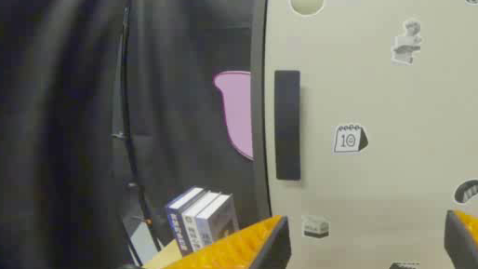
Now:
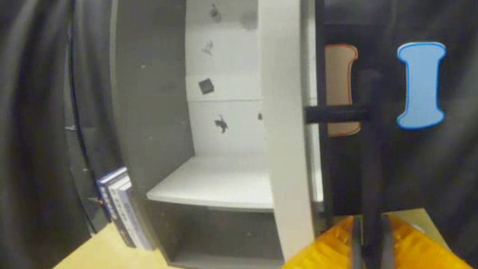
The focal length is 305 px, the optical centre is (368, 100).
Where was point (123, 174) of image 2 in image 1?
[198, 196]
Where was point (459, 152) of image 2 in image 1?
out of view
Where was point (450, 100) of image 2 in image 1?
out of view
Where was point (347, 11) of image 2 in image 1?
hidden
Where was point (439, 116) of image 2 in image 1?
out of view
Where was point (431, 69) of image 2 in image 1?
out of view
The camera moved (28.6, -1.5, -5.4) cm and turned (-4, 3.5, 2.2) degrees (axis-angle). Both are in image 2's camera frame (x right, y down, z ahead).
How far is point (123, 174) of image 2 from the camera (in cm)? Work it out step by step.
Match in image 1: (198, 196)
Lens distortion: too large to triangulate
Estimated depth: about 66.2 cm
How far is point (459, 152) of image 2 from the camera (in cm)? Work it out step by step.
Match in image 1: out of view, so can't triangulate
Estimated depth: about 102.7 cm
